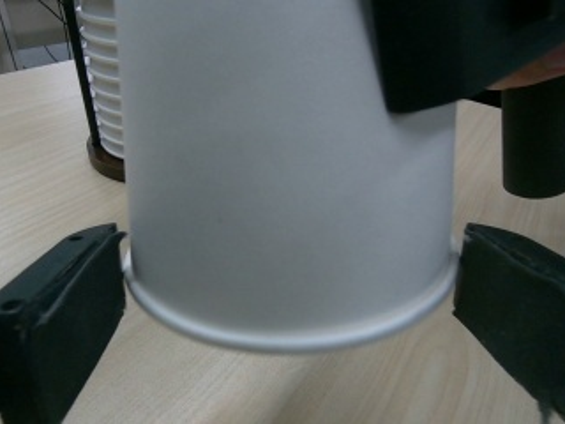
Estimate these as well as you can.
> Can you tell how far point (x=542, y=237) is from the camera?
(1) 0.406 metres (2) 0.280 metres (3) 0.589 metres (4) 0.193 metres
(2) 0.280 metres
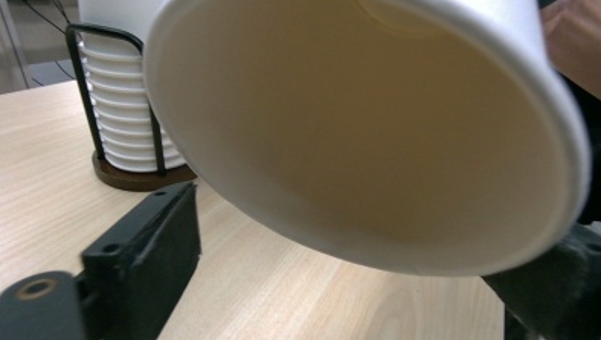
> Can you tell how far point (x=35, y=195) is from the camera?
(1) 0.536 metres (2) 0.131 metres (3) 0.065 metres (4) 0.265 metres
(4) 0.265 metres
